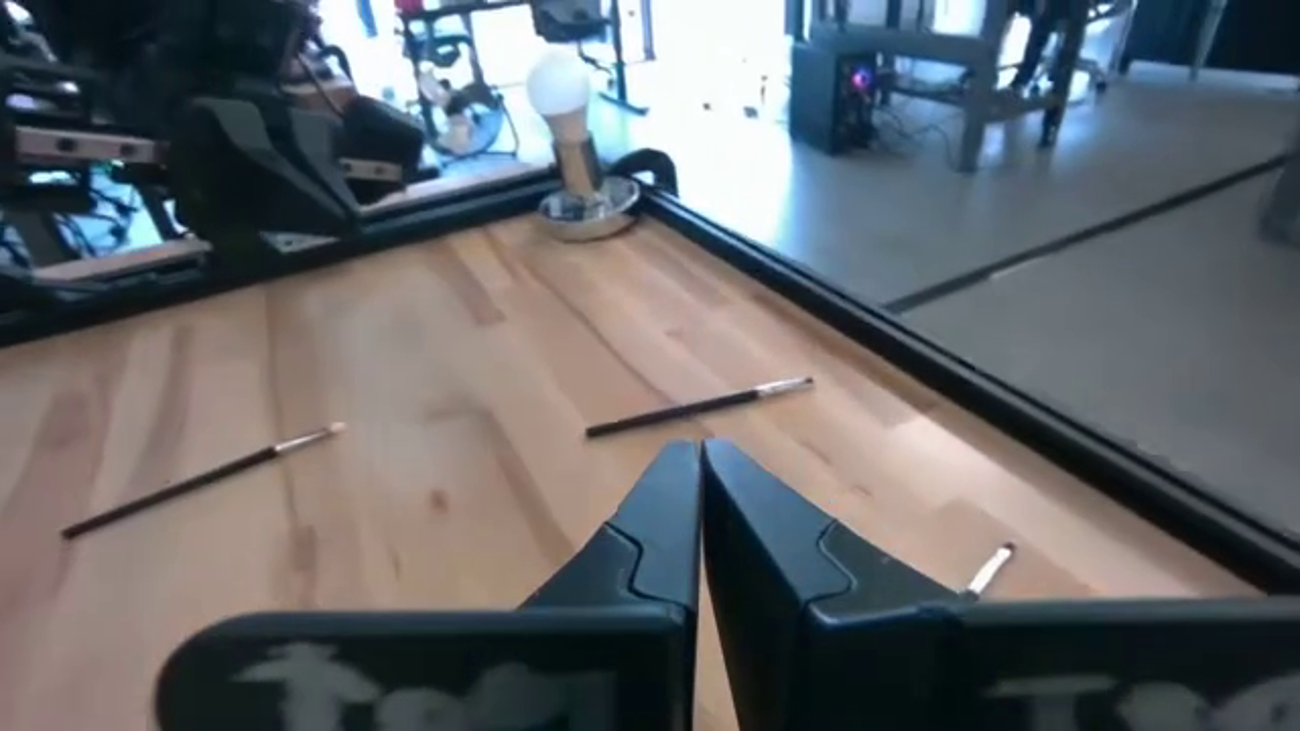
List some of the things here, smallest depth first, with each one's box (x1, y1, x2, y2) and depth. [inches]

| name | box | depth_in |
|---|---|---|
| light bulb lamp | [526, 51, 640, 242] | 24.4 |
| black computer tower | [788, 41, 878, 154] | 126.2 |

